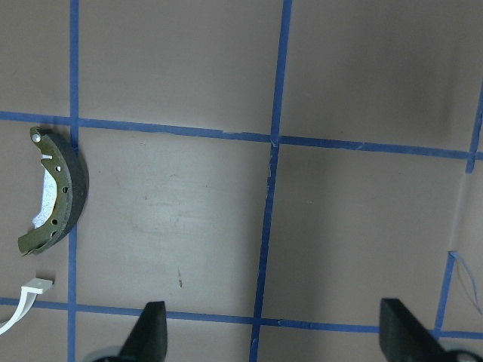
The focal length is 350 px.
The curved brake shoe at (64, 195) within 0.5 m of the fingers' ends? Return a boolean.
True
